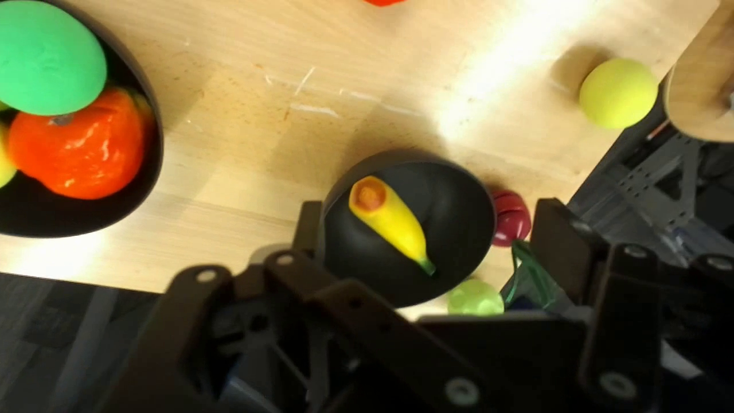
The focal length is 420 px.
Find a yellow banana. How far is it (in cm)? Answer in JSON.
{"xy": [395, 221], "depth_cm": 36.4}
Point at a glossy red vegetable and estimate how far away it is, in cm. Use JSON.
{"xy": [77, 147], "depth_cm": 26.6}
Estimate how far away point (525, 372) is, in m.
0.079
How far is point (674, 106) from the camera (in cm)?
57.0
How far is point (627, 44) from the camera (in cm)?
38.4
